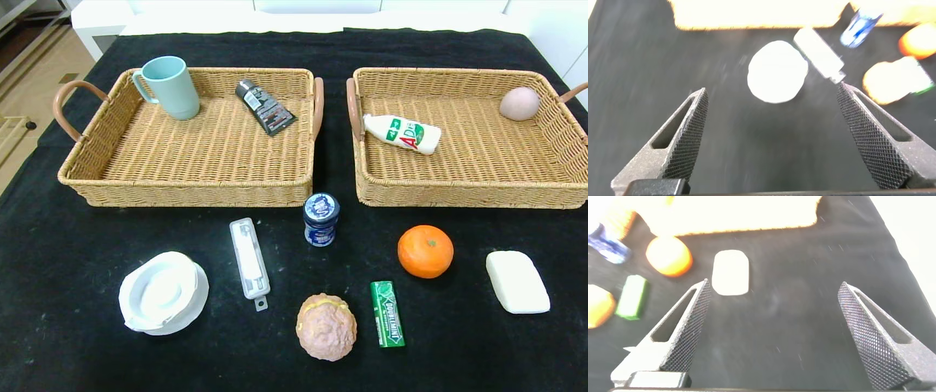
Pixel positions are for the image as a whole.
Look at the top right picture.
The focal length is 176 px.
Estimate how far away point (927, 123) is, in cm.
33.6
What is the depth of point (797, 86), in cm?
34.3
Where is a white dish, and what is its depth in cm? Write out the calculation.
Position in the image: (777, 70)
Endpoints: (759, 98), (793, 47)
Span in pixels = √((793 − 759)² + (98 − 47)²) = 61 px
True span ≈ 11.8 cm
Depth = focal length × true span ÷ span in pixels = 176 × 11.8 ÷ 61 = 34.0 cm
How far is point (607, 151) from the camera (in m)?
0.248
